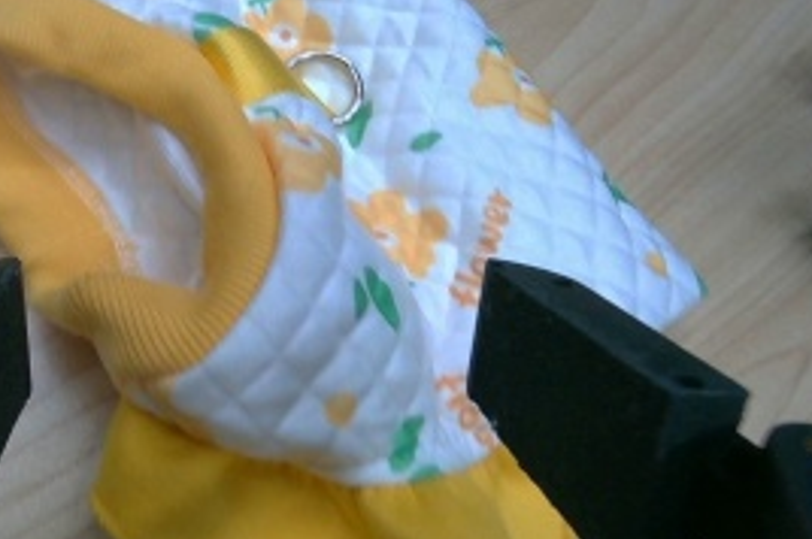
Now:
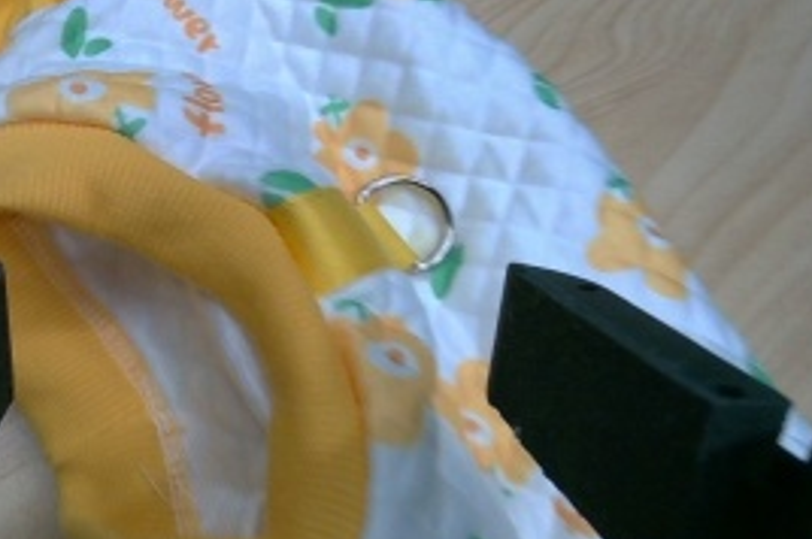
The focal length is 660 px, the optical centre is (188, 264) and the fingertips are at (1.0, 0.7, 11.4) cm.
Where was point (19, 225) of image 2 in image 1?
out of view
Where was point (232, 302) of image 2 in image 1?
[171, 117]
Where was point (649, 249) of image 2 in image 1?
[520, 91]
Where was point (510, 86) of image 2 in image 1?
out of view
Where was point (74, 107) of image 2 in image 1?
out of view
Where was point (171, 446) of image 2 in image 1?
[126, 257]
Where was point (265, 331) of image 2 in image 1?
[197, 129]
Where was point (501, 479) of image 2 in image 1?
[406, 273]
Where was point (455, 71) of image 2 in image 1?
out of view
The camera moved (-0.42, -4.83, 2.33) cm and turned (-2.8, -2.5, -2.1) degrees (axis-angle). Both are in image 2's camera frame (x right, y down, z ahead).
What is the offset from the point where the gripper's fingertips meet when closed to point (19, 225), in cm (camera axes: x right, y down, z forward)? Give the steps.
Same point in image 1: out of view, so can't triangulate
Estimated depth ~ 14.4 cm
Right of the camera = (x - centre x) * depth / focal length = (19 - 188) * 14.4 / 660 = -3.7 cm
Down from the camera = (y - centre y) * depth / focal length = (225 - 264) * 14.4 / 660 = -0.9 cm
Offset = (right, down, depth) - fingertips = (-3.7, -0.9, 14.4) - (1.0, 0.7, 11.4) = (-4.7, -1.6, 3.0) cm
Would closing now pinch that exact spot? no
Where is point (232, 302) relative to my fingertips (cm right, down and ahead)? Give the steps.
Same point in image 1: (171, 117)
Lens distortion: small
Without the rotation = (171, 117) rotated by (2.8, 2.5, 2.1) degrees = (206, 83)
Parallax in y = 83 - 302 = -219 px
Pixels from centre = 83 - 264 = -181 px
Depth = (focal length * move down - pixels from centre * move ahead) / parallax = (660 * (-4.83) - (-181) * 2.33) / (-219) = (-3187.8 - (-421.73)) / (-219) = -2766.07 / (-219) = 12.6 cm
Right of the camera = (x - centre x) * depth / focal length = (232 - 188) * 12.6 / 660 = 0.8 cm
Down from the camera = (y - centre y) * depth / focal length = (302 - 264) * 12.6 / 660 = 0.7 cm
Offset = (right, down, depth) - fingertips = (0.8, 0.7, 12.6) - (1.0, 0.7, 11.4) = (-0.2, 0.0, 1.2) cm
Would closing now pinch that exact spot? maybe
